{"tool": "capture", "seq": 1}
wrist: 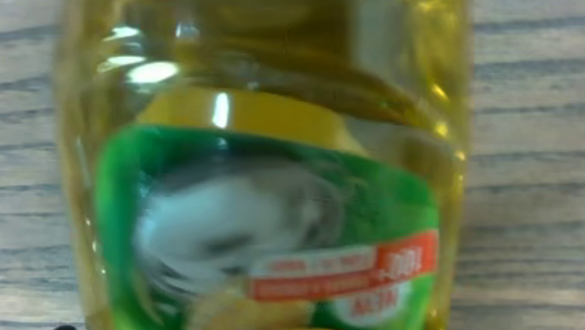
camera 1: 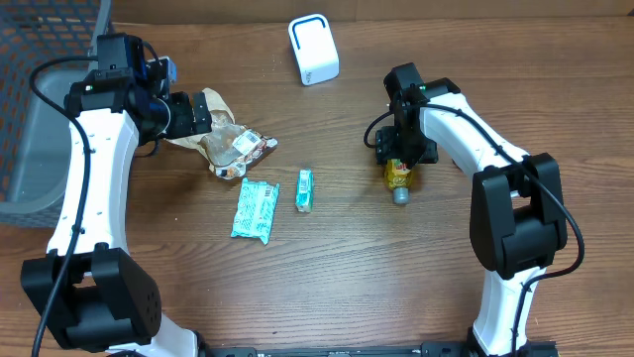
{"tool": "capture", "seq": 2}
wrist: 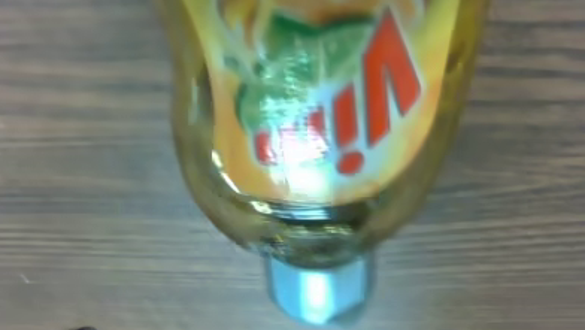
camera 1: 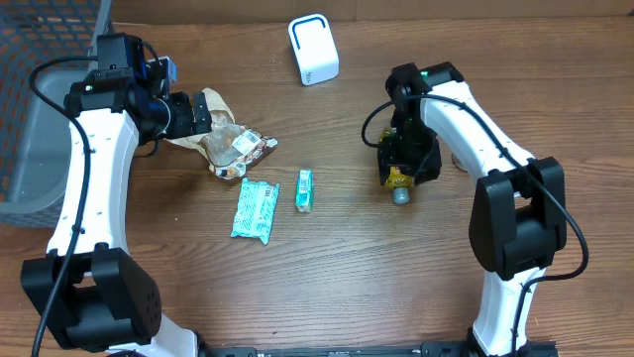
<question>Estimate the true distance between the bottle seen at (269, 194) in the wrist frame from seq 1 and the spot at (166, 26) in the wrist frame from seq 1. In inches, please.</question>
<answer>1.5 in.</answer>
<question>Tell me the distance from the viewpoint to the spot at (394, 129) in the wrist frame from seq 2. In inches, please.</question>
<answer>3.4 in.</answer>
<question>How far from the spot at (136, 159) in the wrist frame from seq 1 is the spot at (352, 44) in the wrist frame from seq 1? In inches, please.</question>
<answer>1.7 in.</answer>
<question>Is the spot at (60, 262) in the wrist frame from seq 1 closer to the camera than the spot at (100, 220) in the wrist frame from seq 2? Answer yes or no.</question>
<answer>Yes.</answer>
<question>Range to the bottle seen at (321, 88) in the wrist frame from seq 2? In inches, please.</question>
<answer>3.2 in.</answer>
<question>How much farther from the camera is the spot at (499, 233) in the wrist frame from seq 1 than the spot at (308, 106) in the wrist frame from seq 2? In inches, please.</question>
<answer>1.2 in.</answer>
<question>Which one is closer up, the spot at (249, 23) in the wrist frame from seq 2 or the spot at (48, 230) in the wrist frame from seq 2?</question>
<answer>The spot at (249, 23) in the wrist frame from seq 2.</answer>
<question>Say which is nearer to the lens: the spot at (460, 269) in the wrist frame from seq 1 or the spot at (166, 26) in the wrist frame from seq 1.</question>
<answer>The spot at (166, 26) in the wrist frame from seq 1.</answer>
